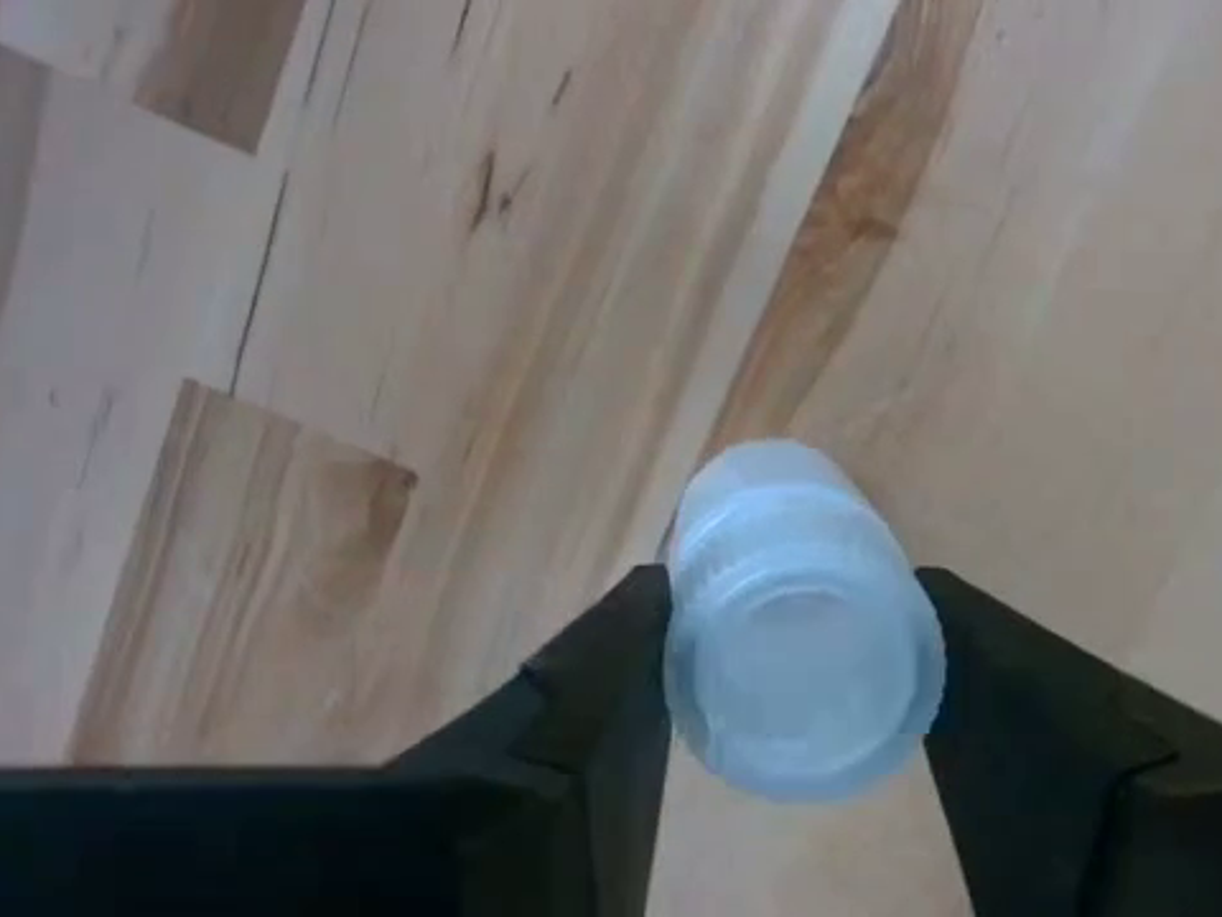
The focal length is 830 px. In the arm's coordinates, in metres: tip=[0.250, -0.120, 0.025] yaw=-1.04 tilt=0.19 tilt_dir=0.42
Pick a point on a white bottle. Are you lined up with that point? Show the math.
White bottle: at (803, 653)
Going straight down, the gripper lands at: (807, 609)
Gap right in the picture ~ -0.003 m
Gap up in the picture ~ 0.003 m
Picture right, in the arm's axes = (cos(yaw), sin(yaw)) = (cos(-1.04), sin(-1.04)) = (0.506, -0.862)
Picture up, in the arm's axes = (-sin(yaw), cos(yaw)) = (0.862, 0.506)
Move = gap right * picture right + gap up * picture up = -0.003 * (0.506, -0.862) + 0.003 * (0.862, 0.506) = (0.001, 0.004) m
Goal = tip + move = (0.250, -0.120) + (0.001, 0.004) = (0.251, -0.116) m
Length of the move = sqrt(0.001**2 + 0.004**2) = 0.004 m
Lined up (within 0.02 m)? 0.004 < 0.02, so yes
